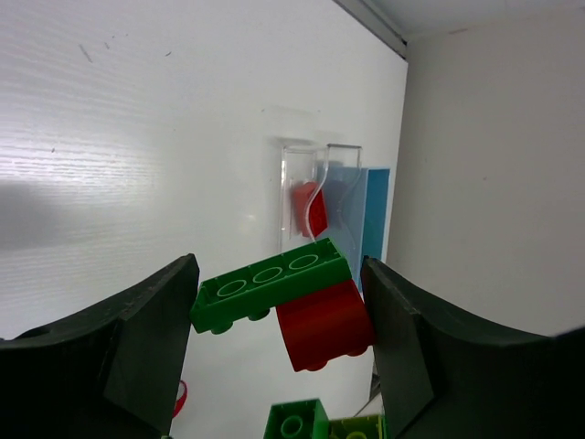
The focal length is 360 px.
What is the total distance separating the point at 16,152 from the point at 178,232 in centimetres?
13.3

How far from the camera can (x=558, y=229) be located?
60.1 cm

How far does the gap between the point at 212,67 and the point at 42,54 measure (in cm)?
13.7

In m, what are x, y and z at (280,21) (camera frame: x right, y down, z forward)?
(-0.017, -0.214, 0.385)

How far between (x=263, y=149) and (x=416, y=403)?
13.28 inches

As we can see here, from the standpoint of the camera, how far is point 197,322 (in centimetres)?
13.2

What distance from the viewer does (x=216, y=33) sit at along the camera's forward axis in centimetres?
32.1

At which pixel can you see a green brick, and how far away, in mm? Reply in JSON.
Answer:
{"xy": [271, 282], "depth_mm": 134}

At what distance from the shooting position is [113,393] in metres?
0.080

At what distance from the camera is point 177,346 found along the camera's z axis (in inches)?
4.79

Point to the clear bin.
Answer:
(306, 182)

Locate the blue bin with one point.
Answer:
[370,215]

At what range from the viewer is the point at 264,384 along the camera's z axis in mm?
455

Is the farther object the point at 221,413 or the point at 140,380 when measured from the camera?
the point at 221,413

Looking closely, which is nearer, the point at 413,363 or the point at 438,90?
the point at 413,363

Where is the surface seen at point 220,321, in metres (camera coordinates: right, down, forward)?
(-0.028, 0.038, 0.134)

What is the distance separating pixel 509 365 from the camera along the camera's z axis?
0.048 metres

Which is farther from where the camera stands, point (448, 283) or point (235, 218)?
point (448, 283)

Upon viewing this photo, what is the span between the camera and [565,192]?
59.3 cm

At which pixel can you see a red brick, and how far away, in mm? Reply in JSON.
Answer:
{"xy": [324, 322], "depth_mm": 126}

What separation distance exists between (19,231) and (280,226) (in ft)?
0.863
